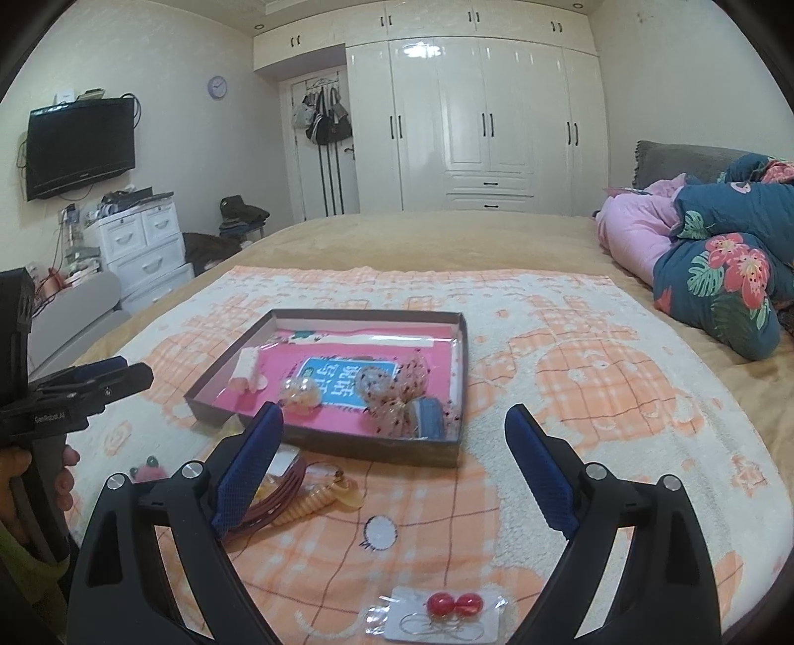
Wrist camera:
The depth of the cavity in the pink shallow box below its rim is 27 mm.
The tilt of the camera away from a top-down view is 62°.
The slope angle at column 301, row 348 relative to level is 1°.
